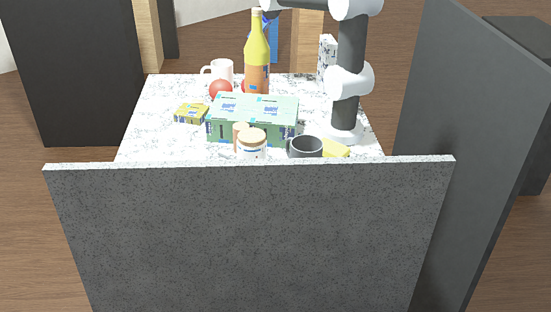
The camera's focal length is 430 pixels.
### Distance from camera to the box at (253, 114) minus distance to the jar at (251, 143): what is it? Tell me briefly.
0.160 metres, approximately.

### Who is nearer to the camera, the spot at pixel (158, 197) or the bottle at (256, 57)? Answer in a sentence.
The spot at pixel (158, 197) is the nearer one.

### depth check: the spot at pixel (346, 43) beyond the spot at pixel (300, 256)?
Yes.

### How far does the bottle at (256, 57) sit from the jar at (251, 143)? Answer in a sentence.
My estimate is 0.341 metres.

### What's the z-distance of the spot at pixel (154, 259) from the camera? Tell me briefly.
Somewhere near 0.885 metres.

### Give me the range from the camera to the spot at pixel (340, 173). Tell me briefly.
Around 0.788 metres.

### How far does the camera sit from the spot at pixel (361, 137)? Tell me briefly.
Around 1.206 metres.

